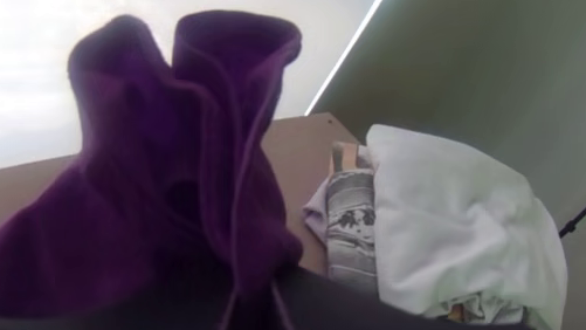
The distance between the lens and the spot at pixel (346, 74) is 102.7 centimetres.
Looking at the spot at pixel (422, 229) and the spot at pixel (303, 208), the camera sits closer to the spot at pixel (422, 229).
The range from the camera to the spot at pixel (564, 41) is 129.5 centimetres.
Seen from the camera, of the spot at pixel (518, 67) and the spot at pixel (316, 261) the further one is the spot at pixel (518, 67).
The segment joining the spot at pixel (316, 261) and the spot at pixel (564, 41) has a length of 152.0 centimetres.
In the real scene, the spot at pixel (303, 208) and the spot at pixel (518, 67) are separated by 144.7 centimetres, point to point.
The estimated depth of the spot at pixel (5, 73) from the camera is 42.6 centimetres.
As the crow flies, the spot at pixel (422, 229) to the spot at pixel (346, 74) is 73.6 centimetres.
